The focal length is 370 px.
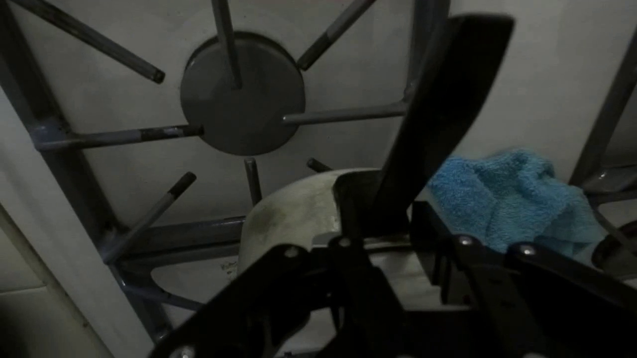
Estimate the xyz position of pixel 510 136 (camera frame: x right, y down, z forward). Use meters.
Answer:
(0.154, -0.036, 0.295)

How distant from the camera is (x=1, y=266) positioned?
0.281m

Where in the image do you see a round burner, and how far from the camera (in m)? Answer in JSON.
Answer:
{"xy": [249, 120], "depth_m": 0.250}

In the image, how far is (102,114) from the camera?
9.95 inches

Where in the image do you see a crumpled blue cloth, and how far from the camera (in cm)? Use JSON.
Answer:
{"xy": [518, 203], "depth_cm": 29.4}

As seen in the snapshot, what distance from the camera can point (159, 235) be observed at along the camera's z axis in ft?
0.952

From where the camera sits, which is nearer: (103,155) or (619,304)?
(619,304)

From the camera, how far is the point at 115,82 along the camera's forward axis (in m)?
0.242

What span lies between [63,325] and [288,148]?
262 millimetres

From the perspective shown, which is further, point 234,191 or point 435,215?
point 234,191

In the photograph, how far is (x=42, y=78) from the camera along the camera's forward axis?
0.755 feet

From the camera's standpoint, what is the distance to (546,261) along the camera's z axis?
0.370 feet

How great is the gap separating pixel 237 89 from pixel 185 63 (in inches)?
2.11

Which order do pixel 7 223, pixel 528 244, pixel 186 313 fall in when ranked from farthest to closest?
1. pixel 186 313
2. pixel 7 223
3. pixel 528 244

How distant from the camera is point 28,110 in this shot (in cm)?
22.4

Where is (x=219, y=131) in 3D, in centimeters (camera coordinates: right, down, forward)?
(-6.9, -3.5, 25.2)

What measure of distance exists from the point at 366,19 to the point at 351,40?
1.5 centimetres

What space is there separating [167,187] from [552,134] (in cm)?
31.4

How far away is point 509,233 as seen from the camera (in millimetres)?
295
